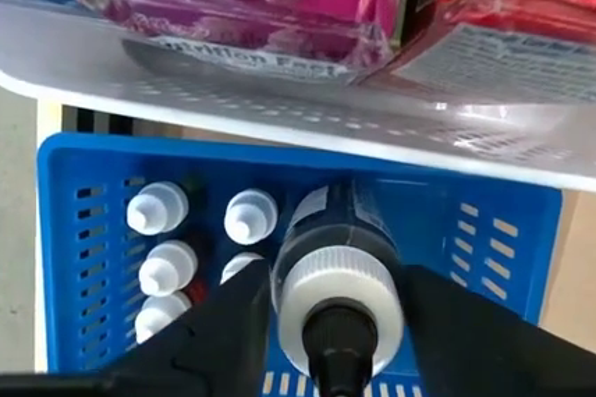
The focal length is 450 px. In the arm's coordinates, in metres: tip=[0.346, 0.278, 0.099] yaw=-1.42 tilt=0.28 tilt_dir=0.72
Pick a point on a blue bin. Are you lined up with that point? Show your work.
Blue bin: pixel (474, 224)
Going straight down, the gripper lands at: (338, 281)
Gap right in the image ~ 0.045 m
Gap up in the image ~ 0.004 m
Image right, in the arm's axes = (cos(yaw), sin(yaw)) = (cos(-1.42), sin(-1.42)) = (0.150, -0.989)
Image up, in the arm's axes = (-sin(yaw), cos(yaw)) = (0.989, 0.150)
Move = gap right * image right + gap up * image up = 0.045 * (0.150, -0.989) + 0.004 * (0.989, 0.150) = (0.011, -0.044) m
New position = tip + move = (0.346, 0.278) + (0.011, -0.044) = (0.357, 0.234) m
Length of the move = sqrt(0.011**2 + (-0.044)**2) = 0.045 m
Lined up (within 0.02 m)? 0.045 >= 0.02, so no
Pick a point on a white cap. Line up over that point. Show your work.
White cap: pixel (158, 206)
Going straight down, the gripper lands at: (338, 281)
Gap right in the image ~ -0.062 m
Gap up in the image ~ 0.013 m
Image right, in the arm's axes = (cos(yaw), sin(yaw)) = (cos(-1.42), sin(-1.42)) = (0.150, -0.989)
Image up, in the arm's axes = (-sin(yaw), cos(yaw)) = (0.989, 0.150)
Move = gap right * image right + gap up * image up = -0.062 * (0.150, -0.989) + 0.013 * (0.989, 0.150) = (0.004, 0.063) m
New position = tip + move = (0.346, 0.278) + (0.004, 0.063) = (0.350, 0.341) m
Length of the move = sqrt(0.004**2 + 0.063**2) = 0.063 m
Lined up already (within 0.02 m)? 0.063 >= 0.02, so no
